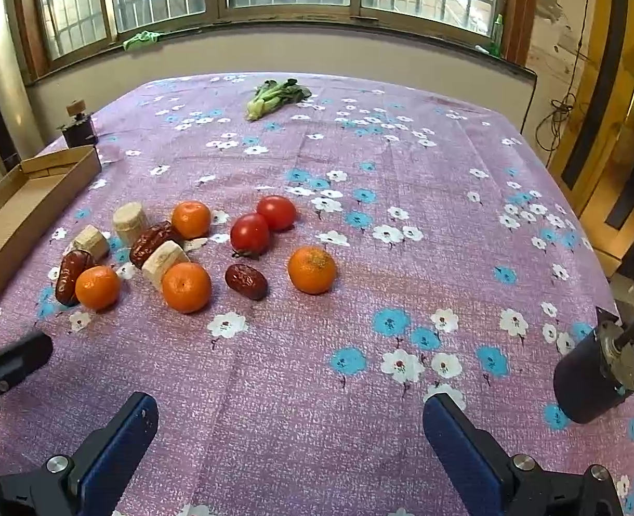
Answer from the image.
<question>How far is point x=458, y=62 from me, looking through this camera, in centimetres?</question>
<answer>about 103.4 cm</answer>
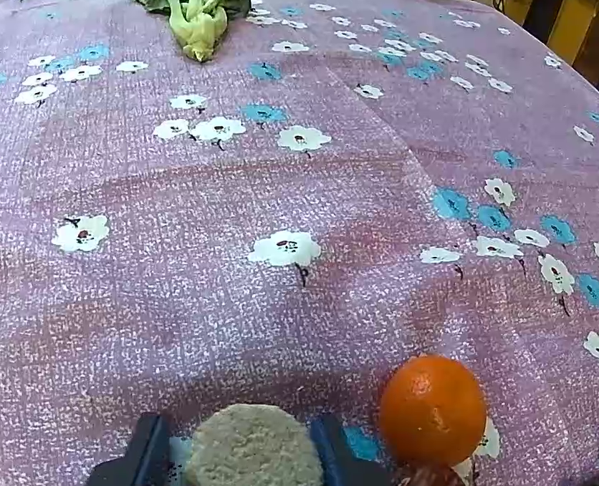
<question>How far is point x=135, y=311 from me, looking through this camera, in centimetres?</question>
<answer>about 13.9 cm</answer>
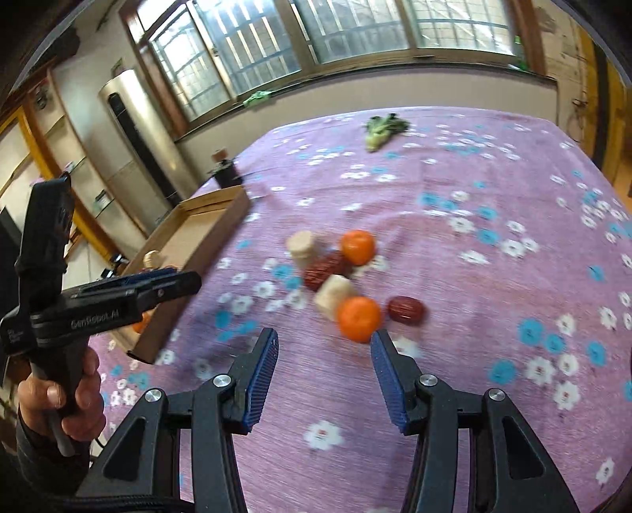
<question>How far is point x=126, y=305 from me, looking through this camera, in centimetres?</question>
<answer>about 10.5 cm</answer>
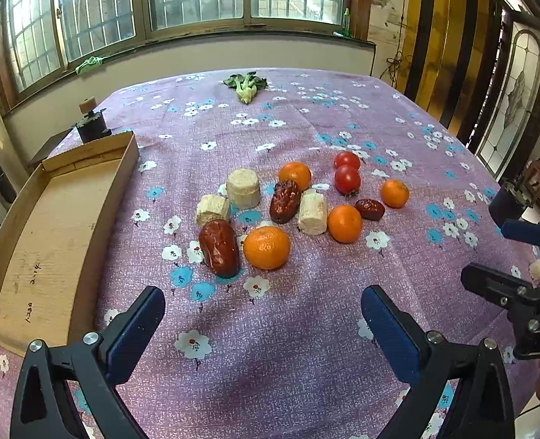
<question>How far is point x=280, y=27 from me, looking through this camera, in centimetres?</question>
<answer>about 101.6 cm</answer>
